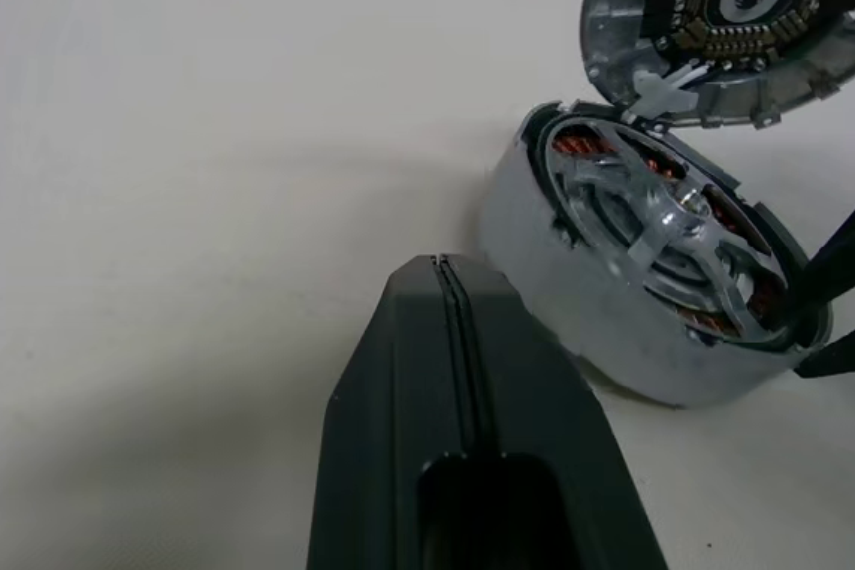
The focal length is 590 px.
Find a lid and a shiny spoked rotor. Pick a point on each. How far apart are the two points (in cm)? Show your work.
Lid: pixel (722, 20), depth ≈ 15.8 cm
Shiny spoked rotor: pixel (655, 216), depth ≈ 15.8 cm
Difference in the image plane ≈ 5.7 cm
Depth difference = 15.8 - 15.8 = 0.0 cm
Total distance = sqrt(difference in the image plane^2 + depth difference^2) = sqrt(5.7^2 + 0.0^2) = 5.7 cm
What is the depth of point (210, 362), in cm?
13.2
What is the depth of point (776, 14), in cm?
15.7
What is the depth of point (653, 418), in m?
0.14
